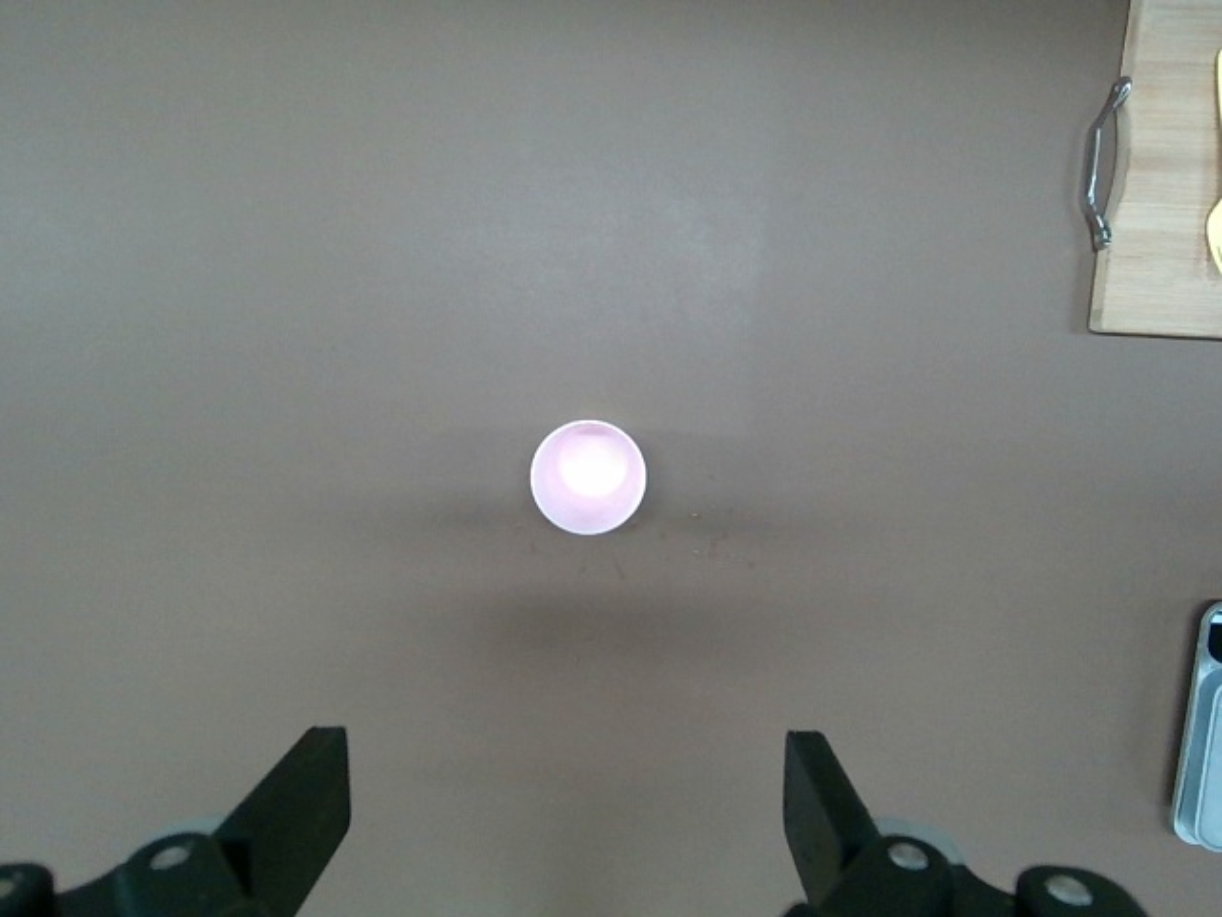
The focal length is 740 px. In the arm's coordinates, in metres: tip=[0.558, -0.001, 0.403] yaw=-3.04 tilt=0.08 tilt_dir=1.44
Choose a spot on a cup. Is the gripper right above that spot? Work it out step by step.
Cup: at (589, 476)
Where the gripper would land: (612, 463)
Offset right in the image ≈ -0.018 m
Offset up in the image ≈ -0.010 m
Image right, in the arm's axes = (cos(yaw), sin(yaw)) = (cos(-3.04), sin(-3.04)) = (-0.995, -0.101)
Image up, in the arm's axes = (-sin(yaw), cos(yaw)) = (0.101, -0.995)
Move = offset right · image right + offset up · image up = -0.018 · (-0.995, -0.101) + (-0.010) · (0.101, -0.995) = (0.017, 0.012) m
New position = tip + move = (0.558, -0.001) + (0.017, 0.012) = (0.575, 0.011) m
Distance to move = √(0.017² + 0.012²) = 0.021 m
Lined up (within 0.02 m)? 0.021 ≥ 0.02, so no
